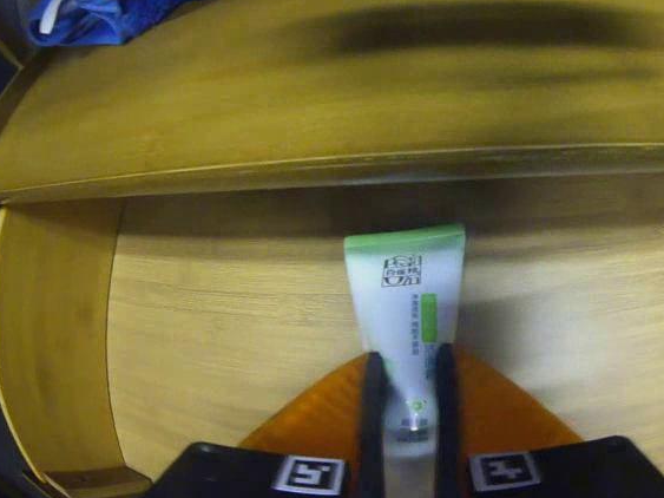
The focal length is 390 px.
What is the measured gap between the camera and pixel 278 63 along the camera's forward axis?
11.3cm

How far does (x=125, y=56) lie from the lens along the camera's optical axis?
0.158 metres

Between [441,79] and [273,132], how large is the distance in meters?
0.049

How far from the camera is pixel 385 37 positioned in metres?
0.104

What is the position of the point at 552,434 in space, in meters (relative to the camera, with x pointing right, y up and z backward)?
(0.048, -0.054, -0.071)

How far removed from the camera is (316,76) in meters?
0.105

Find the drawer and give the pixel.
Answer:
[211, 332]

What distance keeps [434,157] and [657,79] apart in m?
0.075

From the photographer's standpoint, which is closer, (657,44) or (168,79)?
(657,44)

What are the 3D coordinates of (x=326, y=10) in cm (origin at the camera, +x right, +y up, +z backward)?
(-0.7, 10.1, -11.9)

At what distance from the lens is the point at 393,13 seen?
0.108 m

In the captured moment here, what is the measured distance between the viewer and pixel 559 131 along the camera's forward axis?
76 millimetres

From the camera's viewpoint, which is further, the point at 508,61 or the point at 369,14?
the point at 369,14

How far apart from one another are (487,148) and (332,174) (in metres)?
0.040

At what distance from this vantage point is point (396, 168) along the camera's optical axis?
3.62 inches

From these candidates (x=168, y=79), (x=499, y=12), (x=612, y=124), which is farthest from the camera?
(x=168, y=79)

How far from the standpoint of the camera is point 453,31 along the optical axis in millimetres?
97

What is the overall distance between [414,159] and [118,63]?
0.173 m
